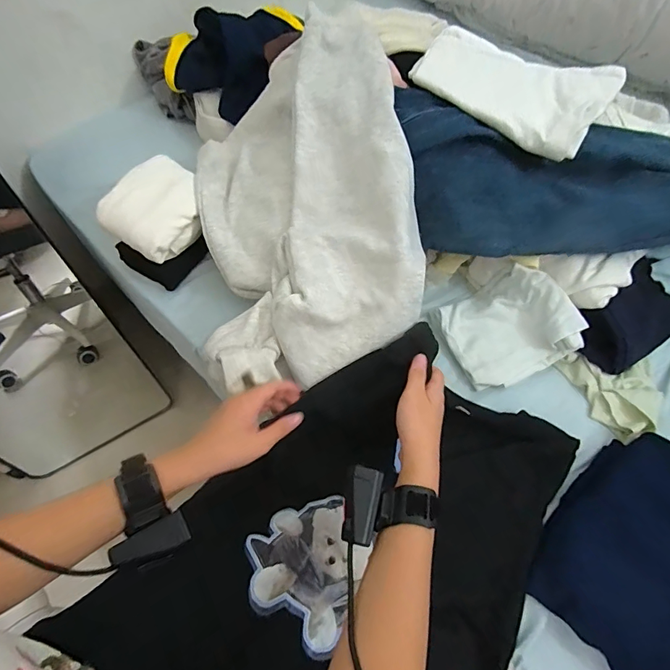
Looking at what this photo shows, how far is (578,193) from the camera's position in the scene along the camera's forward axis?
59.1 centimetres

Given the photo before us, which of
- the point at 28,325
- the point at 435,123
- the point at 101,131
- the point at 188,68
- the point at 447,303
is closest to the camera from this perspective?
the point at 435,123

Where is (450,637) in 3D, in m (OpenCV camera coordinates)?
(0.134, 0.353, 0.483)

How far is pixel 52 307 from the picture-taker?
4.559 ft

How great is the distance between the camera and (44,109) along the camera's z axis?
37.48 inches

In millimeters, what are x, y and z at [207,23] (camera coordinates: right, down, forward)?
(-235, -572, 761)

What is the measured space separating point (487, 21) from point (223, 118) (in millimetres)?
718

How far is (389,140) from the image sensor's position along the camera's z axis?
0.520 m

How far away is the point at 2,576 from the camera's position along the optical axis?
1.127ft

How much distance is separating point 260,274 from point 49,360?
1.214 metres

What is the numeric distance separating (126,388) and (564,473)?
1240 millimetres

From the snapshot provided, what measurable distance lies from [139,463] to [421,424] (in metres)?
0.282

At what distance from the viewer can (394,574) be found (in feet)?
1.162

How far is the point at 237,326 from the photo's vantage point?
0.523 metres

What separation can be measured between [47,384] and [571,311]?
1459 millimetres

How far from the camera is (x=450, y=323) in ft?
2.058

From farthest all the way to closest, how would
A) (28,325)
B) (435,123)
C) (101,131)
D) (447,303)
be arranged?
(28,325)
(101,131)
(447,303)
(435,123)

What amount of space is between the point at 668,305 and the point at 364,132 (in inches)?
21.02

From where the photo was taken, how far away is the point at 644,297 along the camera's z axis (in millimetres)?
630

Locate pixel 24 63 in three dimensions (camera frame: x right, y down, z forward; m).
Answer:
(-0.643, -0.563, 0.857)

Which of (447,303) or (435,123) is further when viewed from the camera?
(447,303)

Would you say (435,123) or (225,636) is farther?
(435,123)

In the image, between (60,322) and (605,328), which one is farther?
(60,322)
